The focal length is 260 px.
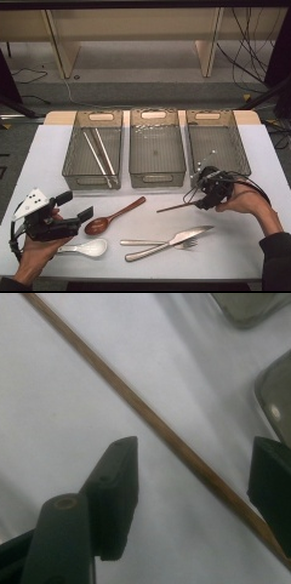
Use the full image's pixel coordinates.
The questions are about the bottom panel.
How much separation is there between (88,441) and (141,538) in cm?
5.2

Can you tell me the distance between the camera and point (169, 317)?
0.128 m

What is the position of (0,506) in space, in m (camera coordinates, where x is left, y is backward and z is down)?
(0.067, -0.130, 0.032)

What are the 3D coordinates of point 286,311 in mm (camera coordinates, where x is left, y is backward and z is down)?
(-70, -123, -62)

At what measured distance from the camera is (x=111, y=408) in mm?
128

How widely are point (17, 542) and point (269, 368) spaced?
105 millimetres

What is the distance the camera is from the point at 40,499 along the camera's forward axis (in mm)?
129

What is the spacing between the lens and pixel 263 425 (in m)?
0.122

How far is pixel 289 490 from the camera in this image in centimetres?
6.9

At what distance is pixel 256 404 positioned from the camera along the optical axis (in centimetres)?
12.3

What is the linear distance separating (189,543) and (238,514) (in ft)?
0.088

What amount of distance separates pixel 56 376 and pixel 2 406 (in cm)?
2.9

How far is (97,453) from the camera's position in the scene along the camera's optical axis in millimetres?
128

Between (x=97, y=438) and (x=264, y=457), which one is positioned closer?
(x=264, y=457)

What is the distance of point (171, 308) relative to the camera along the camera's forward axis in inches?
5.02

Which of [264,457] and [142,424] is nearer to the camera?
[264,457]

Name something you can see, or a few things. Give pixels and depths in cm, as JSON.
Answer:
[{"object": "thin wooden chopstick", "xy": [169, 435], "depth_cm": 12.4}]
